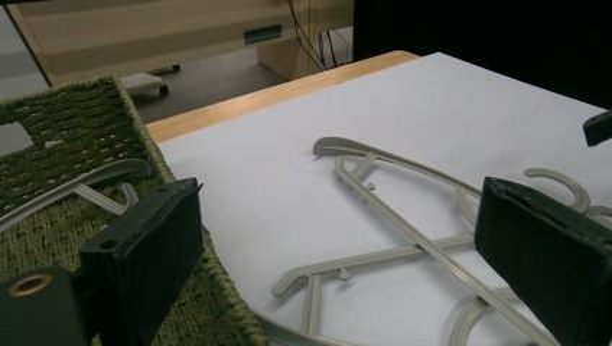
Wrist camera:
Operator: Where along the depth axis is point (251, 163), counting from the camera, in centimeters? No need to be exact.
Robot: Approx. 38 cm.
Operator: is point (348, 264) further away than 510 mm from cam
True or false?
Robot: False.
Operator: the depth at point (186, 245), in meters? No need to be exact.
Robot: Approx. 0.08 m.
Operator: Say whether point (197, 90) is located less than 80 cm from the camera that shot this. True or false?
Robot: False.
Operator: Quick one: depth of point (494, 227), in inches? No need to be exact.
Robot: Approx. 3 in.
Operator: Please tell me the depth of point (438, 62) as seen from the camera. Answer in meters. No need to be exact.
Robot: Approx. 0.64 m.
